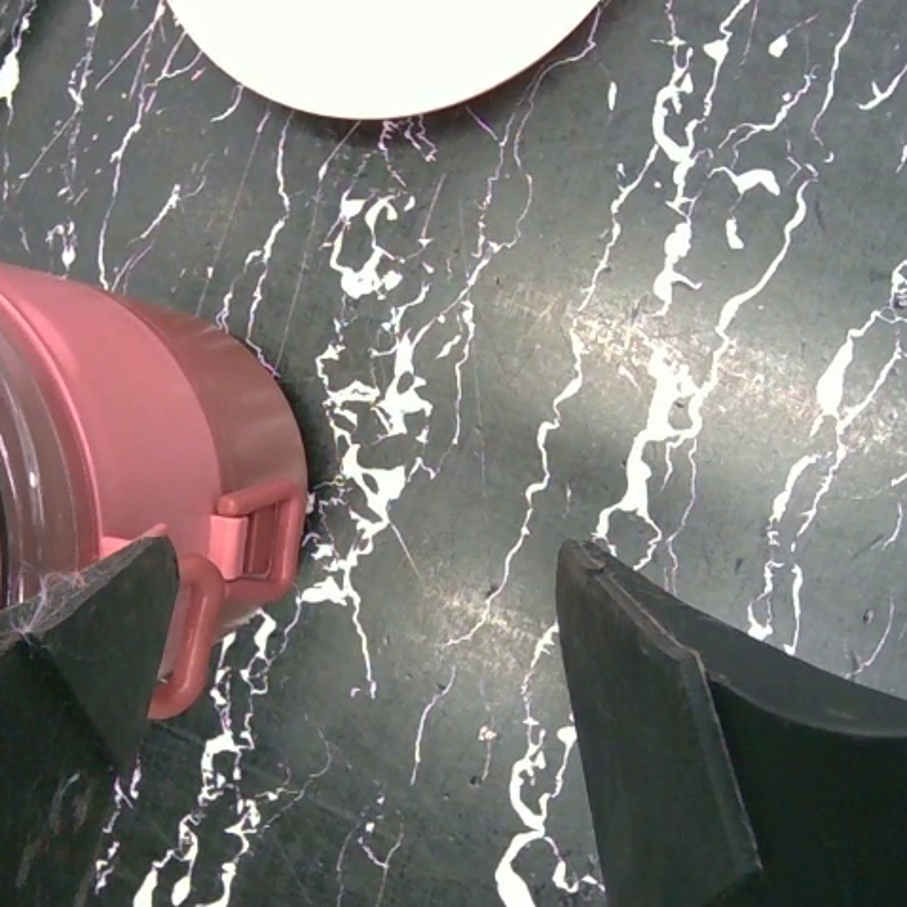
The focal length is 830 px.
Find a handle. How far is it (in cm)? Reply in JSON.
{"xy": [202, 589], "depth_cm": 18.8}
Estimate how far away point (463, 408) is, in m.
0.327
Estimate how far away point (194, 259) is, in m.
0.350
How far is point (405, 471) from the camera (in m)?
0.334
